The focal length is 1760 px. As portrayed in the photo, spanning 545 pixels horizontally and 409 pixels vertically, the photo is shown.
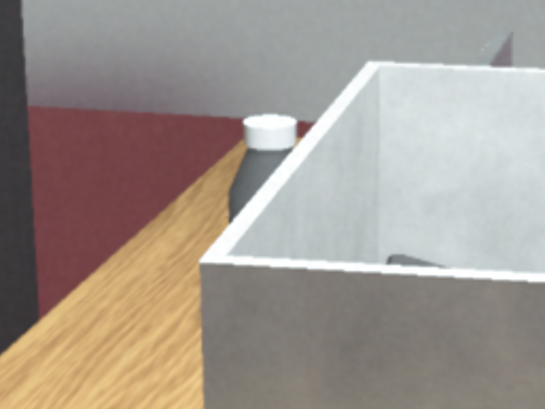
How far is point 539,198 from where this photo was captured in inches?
40.10

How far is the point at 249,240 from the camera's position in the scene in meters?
0.716

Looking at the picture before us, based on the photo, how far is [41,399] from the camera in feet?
3.257

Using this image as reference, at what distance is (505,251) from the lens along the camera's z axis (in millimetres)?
1032

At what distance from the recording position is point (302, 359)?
673mm
